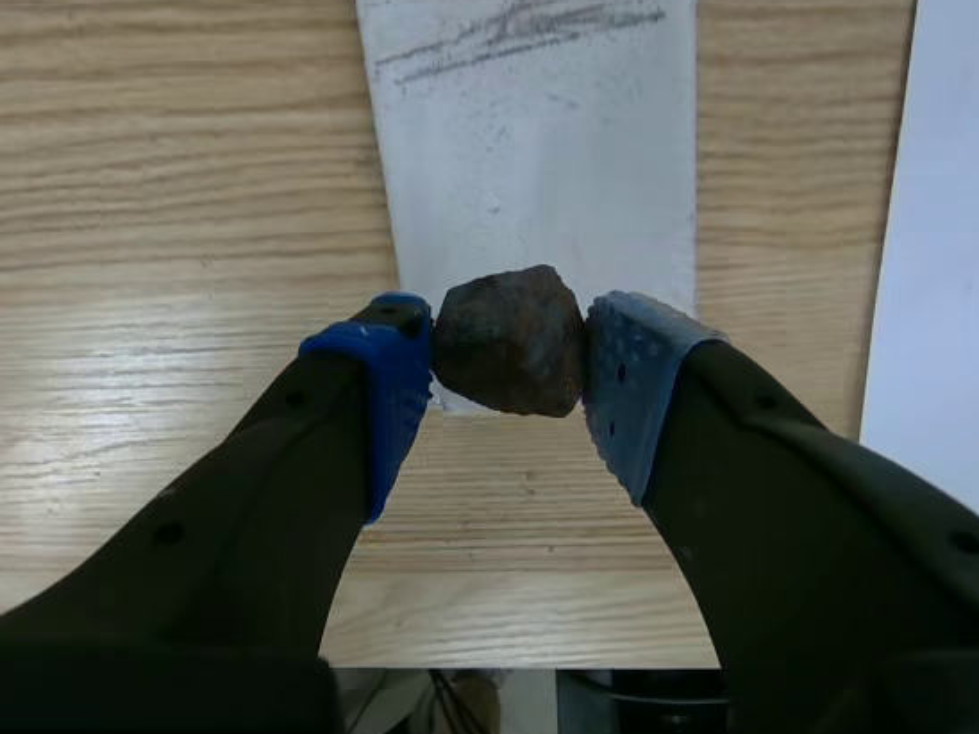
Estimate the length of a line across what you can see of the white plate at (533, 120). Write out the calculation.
True size ≈ 6.1 cm
Opposite edges: (372, 102), (695, 102)
Apparent size = 695 − 372 = 323 px
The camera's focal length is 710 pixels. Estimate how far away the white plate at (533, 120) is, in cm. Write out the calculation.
Distance from the camera = focal length × true size ÷ apparent size = 710 × 6.1 ÷ 323 = 13.4 cm
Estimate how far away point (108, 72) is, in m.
0.152
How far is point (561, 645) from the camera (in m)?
0.200
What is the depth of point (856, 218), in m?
0.148
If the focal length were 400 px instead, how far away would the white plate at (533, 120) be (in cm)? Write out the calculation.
Distance from the camera = focal length × true size ÷ apparent size = 400 × 6.1 ÷ 323 = 7.6 cm
